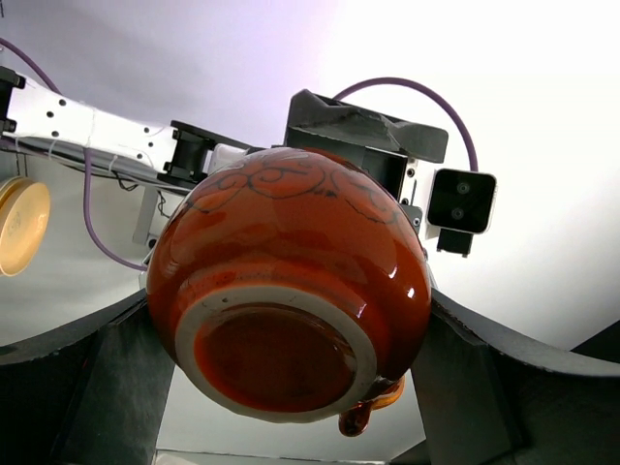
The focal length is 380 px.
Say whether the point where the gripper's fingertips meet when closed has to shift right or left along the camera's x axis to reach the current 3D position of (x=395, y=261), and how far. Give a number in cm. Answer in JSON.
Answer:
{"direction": "right", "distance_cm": 2.7}

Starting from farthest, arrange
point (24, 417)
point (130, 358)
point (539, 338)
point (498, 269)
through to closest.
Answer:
point (539, 338) → point (498, 269) → point (130, 358) → point (24, 417)

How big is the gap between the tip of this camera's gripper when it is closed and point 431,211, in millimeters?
161

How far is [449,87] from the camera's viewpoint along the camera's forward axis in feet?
2.41

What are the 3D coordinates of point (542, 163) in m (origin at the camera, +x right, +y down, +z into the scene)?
(0.552, -0.170, 0.889)

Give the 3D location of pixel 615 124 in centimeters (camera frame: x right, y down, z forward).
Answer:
(67.7, -24.4, 82.7)

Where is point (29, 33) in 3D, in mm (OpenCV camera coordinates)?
(-452, -327, 609)

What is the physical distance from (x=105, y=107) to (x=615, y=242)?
4.508 feet

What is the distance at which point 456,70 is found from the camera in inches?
28.16

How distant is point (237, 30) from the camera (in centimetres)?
63.0

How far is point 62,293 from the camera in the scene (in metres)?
1.16

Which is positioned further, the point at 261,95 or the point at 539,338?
the point at 539,338

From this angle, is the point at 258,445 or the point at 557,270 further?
the point at 258,445

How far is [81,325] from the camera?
9.2cm

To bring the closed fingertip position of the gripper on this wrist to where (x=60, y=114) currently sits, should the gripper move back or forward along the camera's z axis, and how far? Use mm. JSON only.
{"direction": "forward", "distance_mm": 269}

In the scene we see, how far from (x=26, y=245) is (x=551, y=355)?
977mm

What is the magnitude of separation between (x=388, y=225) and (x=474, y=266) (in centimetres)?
112.6

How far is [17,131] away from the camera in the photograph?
0.40 meters

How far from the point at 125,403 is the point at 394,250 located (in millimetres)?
80

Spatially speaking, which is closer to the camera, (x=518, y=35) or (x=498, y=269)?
(x=518, y=35)

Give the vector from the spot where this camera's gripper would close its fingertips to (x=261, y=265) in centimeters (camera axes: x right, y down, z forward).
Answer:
(-0.5, -1.1, -6.4)

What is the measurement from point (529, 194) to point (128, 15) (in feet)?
3.12

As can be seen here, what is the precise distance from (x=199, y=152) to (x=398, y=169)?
38.8 centimetres

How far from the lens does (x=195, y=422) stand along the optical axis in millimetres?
1660

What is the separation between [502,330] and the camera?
0.295ft

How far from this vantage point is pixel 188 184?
56.1 centimetres

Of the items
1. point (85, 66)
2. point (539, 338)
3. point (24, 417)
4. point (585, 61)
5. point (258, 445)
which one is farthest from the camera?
point (258, 445)
